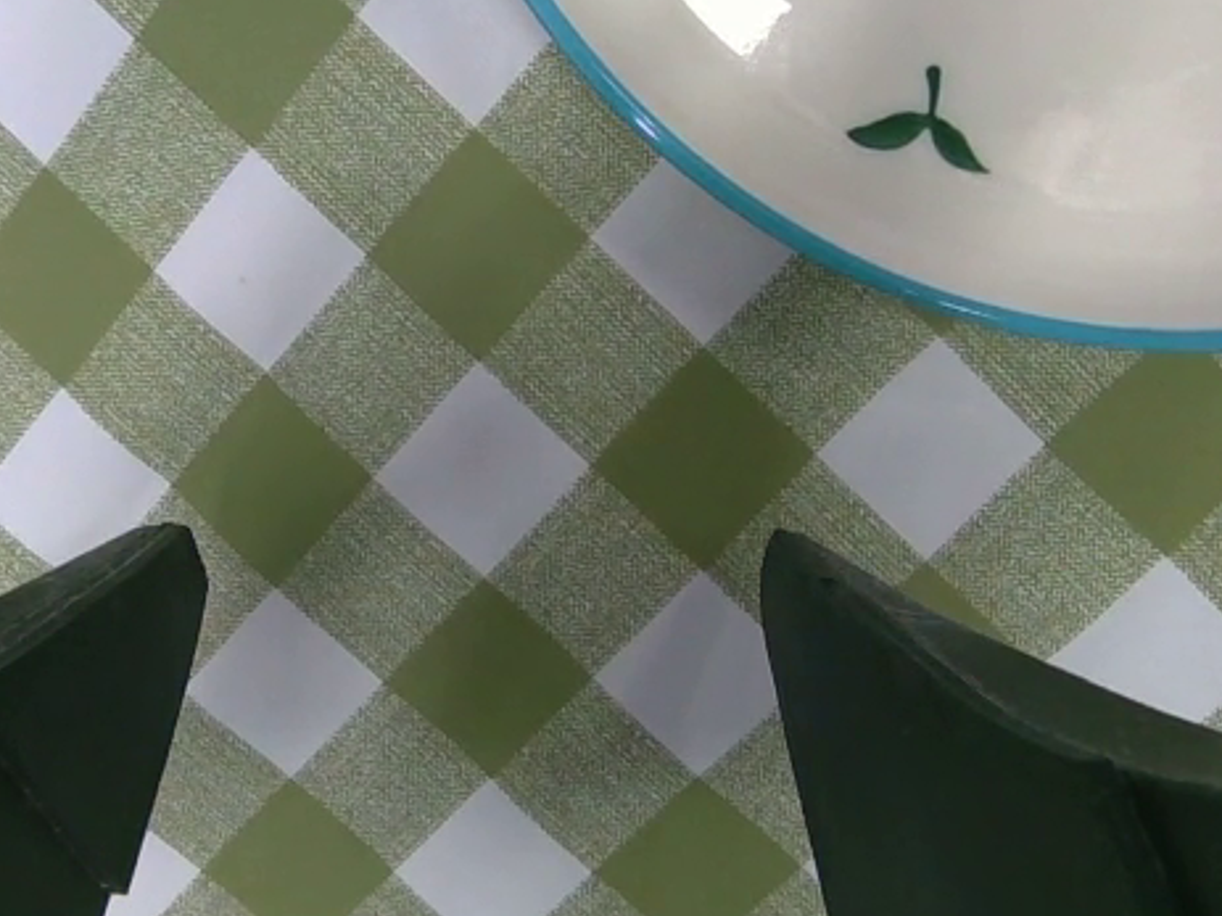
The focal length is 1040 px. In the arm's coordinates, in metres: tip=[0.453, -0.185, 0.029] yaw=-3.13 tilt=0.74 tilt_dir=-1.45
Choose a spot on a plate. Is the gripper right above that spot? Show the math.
Plate: pixel (998, 46)
Going straight down, the gripper lands at: (489, 520)
Offset right in the image ≈ 0.070 m
Offset up in the image ≈ 0.069 m
Image right, in the arm's axes = (cos(yaw), sin(yaw)) = (cos(-3.13), sin(-3.13)) = (-1.000, -0.012)
Image up, in the arm's axes = (-sin(yaw), cos(yaw)) = (0.012, -1.000)
Move = offset right · image right + offset up · image up = 0.070 · (-1.000, -0.012) + 0.069 · (0.012, -1.000) = (-0.069, -0.070) m
Goal = tip + move = (0.453, -0.185) + (-0.069, -0.070) = (0.384, -0.255) m
Length of the move = √((-0.069)² + (-0.070)²) = 0.098 m
Lined up (within 0.02 m)? 0.098 ≥ 0.02, so no
